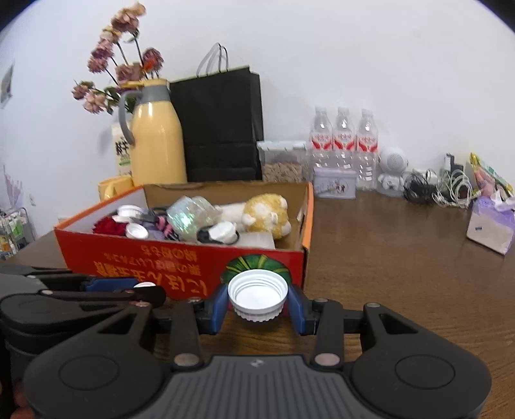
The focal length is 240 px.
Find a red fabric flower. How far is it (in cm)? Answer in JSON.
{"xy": [107, 226], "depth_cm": 26.3}
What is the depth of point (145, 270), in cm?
21.8
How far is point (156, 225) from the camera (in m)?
0.32
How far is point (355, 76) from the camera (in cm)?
52.2
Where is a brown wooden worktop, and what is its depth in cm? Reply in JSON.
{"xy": [402, 258], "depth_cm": 28.6}
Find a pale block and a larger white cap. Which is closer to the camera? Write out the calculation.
Pale block: pixel (257, 240), depth ≈ 25.0 cm
Larger white cap: pixel (257, 299), depth ≈ 14.2 cm
Comparison: 14.2 < 25.0
Closer: larger white cap
